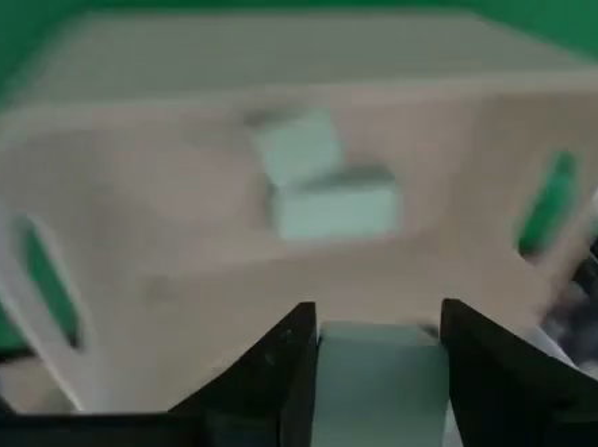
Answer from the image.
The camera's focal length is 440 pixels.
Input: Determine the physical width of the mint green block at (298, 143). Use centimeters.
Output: around 3.2 cm
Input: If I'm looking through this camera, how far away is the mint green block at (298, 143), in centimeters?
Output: around 17.1 cm
